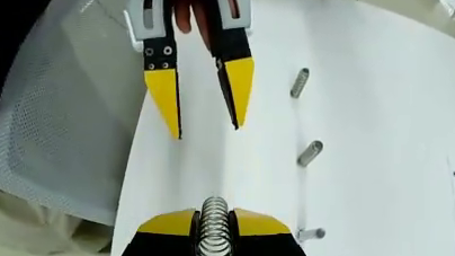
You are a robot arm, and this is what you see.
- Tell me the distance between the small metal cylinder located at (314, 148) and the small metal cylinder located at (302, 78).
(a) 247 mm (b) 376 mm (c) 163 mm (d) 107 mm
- (d)
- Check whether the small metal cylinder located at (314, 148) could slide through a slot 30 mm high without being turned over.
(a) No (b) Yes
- (a)
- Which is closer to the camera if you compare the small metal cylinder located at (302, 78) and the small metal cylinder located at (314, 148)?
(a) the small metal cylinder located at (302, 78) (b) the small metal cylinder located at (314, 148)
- (b)
